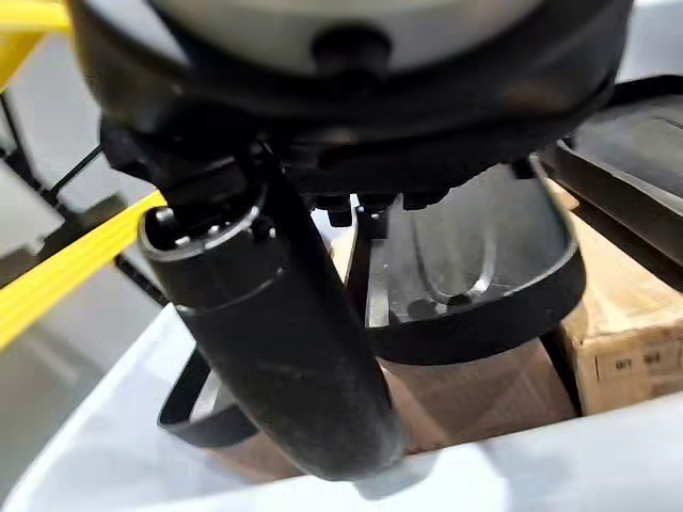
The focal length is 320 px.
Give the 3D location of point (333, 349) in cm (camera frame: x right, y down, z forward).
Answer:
(-0.2, 2.0, 7.7)

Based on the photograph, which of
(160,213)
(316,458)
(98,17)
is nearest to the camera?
(98,17)

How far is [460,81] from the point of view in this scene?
0.049 m

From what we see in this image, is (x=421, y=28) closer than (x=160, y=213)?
Yes

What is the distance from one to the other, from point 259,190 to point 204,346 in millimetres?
37

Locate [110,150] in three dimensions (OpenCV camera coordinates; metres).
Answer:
(-0.044, -0.022, 0.062)

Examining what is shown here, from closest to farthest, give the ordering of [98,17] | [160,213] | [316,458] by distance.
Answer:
[98,17] → [160,213] → [316,458]

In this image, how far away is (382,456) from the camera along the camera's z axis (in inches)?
3.85

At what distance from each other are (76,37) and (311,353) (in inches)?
2.73

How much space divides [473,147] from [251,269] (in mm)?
49

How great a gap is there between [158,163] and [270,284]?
0.030m

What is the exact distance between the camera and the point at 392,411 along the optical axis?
0.101 m

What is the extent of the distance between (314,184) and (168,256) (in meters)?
0.037

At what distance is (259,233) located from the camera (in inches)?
2.38

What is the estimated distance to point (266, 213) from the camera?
6.1 cm

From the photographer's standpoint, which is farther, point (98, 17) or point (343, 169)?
point (343, 169)

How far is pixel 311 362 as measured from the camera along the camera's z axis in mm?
75

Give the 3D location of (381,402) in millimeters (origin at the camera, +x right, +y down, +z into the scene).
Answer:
(12, 39, 93)

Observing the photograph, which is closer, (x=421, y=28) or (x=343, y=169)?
(x=421, y=28)

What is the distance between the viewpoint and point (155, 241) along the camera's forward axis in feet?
0.217

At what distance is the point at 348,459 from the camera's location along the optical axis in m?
0.092

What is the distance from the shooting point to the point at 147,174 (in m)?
0.063
